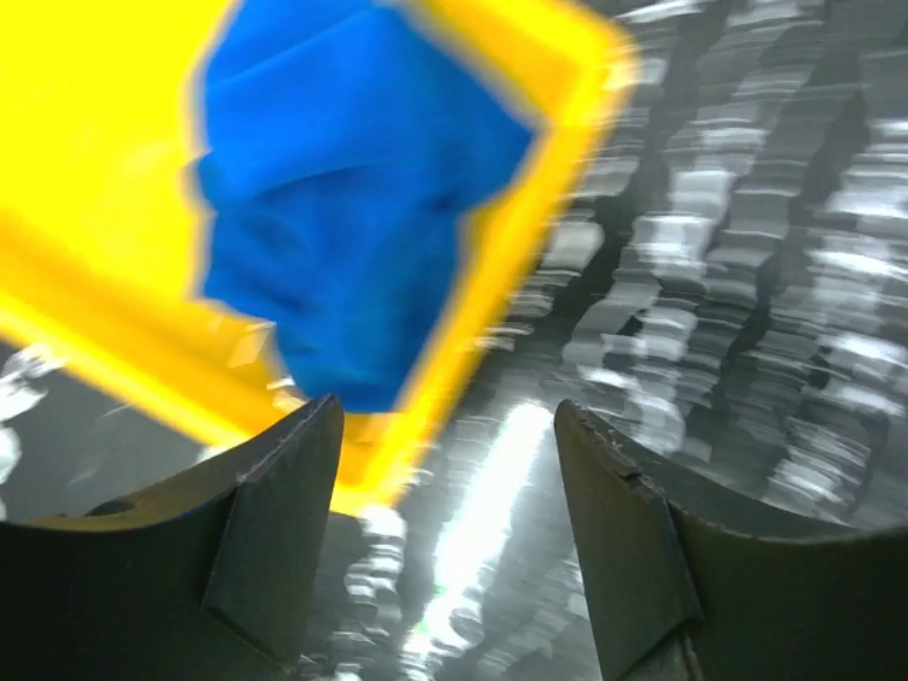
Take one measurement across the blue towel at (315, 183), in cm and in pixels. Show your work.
Real span: about 12.9 cm
Endpoints: (205, 125), (460, 259)
Apparent span = sqrt((460 - 205)^2 + (259 - 125)^2) = 288 px
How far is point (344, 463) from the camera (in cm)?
27.1
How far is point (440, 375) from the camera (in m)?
0.253
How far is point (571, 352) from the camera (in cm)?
31.6
